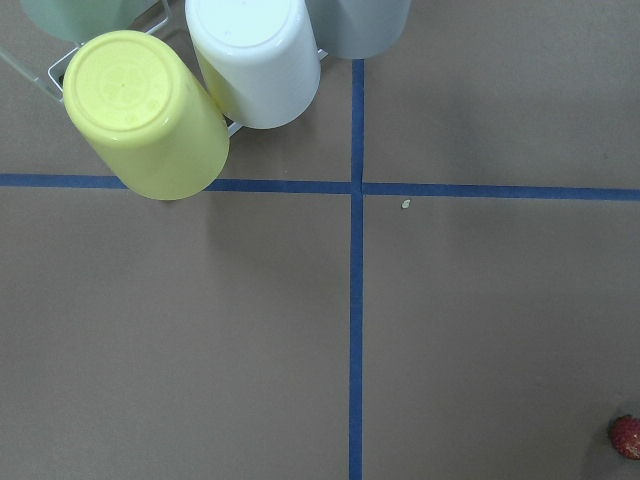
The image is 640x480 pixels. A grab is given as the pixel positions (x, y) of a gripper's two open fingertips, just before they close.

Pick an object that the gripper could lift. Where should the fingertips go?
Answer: [[86, 170], [213, 70]]

